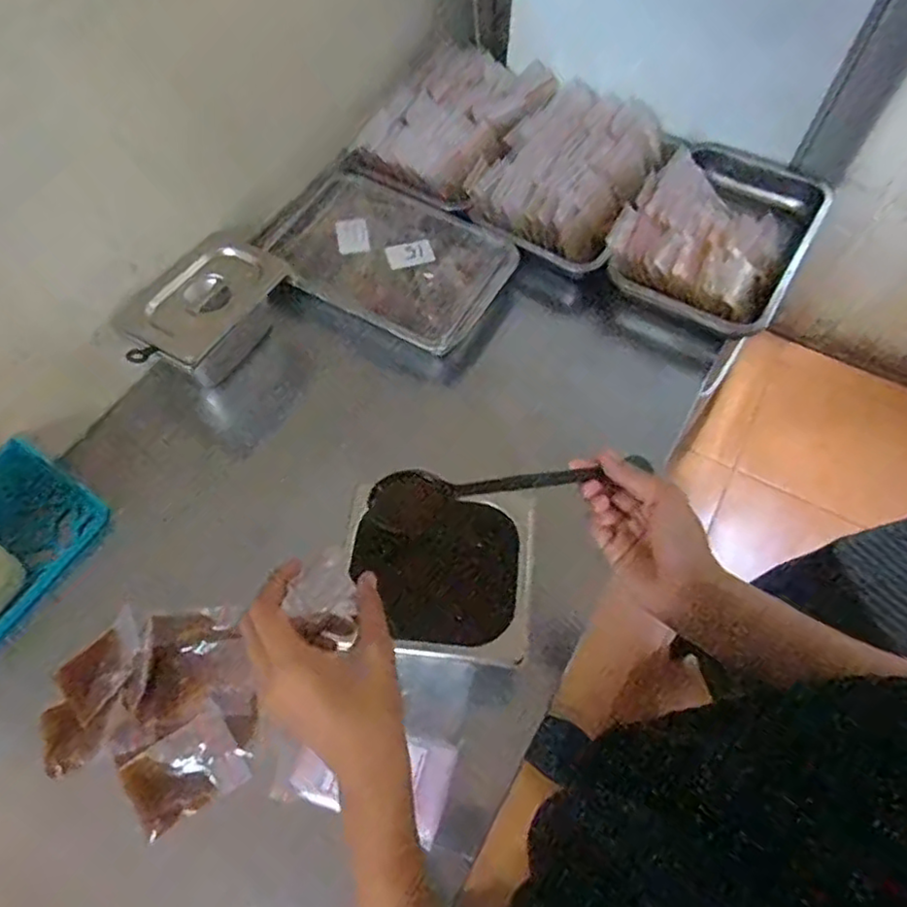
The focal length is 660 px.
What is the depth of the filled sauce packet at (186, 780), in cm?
58.1
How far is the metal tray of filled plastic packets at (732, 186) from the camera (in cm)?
87.4
